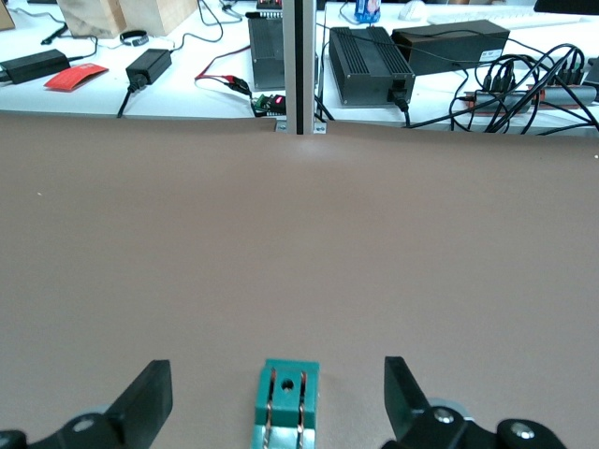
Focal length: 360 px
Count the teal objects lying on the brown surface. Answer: There is one teal object.
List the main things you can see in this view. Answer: A teal object with slots, two black gripper fingers, a brown surface, a metal post, and a white table with black boxes, power adapters, cables and a red packet.
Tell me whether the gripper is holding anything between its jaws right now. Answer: No, it isn't.
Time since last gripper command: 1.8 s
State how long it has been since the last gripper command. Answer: 1.8 s
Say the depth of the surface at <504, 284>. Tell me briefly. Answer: Looks like 357 mm.
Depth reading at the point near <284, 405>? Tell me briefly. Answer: The camera is 237 mm from the point near <284, 405>.
